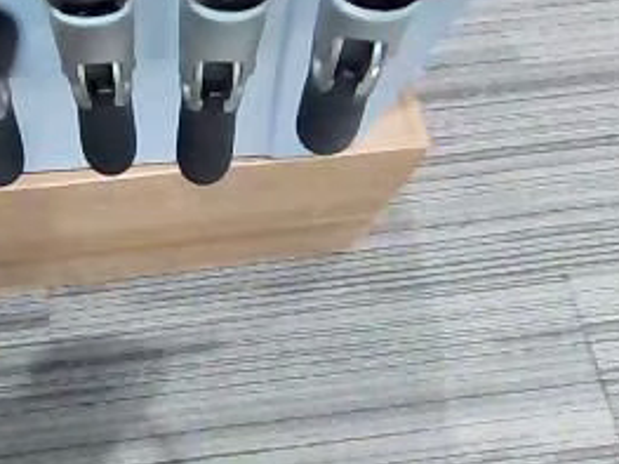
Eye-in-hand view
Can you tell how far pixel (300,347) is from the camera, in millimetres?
Its depth is about 615 mm.
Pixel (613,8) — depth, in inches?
31.2 in from the camera.
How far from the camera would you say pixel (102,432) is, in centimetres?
Maybe 55.7 cm.
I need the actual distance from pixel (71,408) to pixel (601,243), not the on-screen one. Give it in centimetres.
Around 45.4 cm.
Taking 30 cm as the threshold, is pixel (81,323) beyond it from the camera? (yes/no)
Yes
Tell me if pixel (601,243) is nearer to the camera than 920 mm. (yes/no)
Yes
